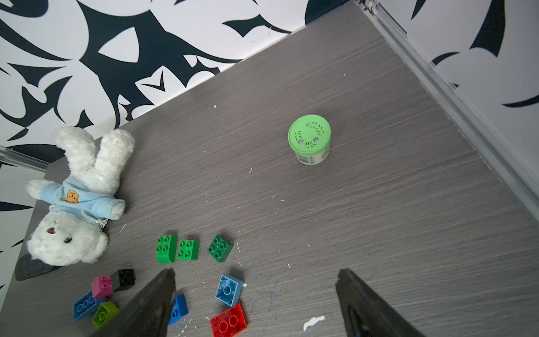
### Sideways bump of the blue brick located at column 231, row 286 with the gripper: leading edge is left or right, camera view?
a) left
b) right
a) left

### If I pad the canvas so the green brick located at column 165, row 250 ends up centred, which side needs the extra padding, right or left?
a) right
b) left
b) left

